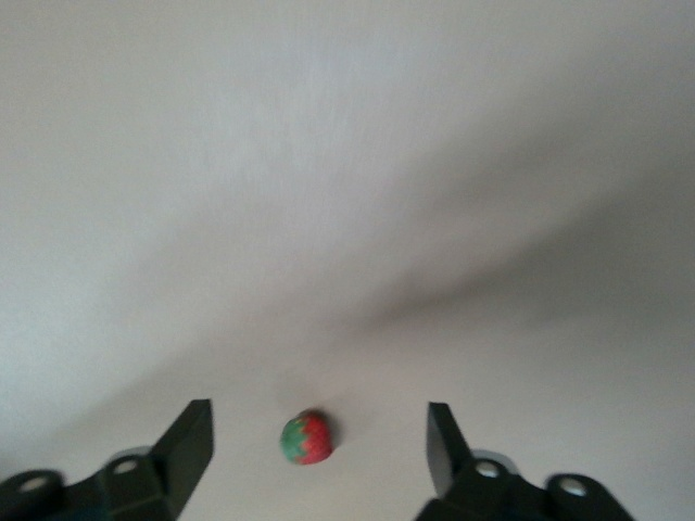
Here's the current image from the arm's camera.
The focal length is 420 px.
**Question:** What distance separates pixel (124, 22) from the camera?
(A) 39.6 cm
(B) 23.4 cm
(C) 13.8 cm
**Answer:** (B) 23.4 cm

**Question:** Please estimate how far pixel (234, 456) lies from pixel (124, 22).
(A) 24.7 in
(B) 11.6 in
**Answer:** (B) 11.6 in

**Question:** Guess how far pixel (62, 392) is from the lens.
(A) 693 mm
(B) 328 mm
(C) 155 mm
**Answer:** (B) 328 mm

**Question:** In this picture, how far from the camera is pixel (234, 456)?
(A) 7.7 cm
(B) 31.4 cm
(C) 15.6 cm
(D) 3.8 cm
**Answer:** (B) 31.4 cm

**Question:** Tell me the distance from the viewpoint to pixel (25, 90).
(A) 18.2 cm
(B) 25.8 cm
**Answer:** (B) 25.8 cm

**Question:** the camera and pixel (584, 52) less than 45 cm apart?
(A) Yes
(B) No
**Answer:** (A) Yes

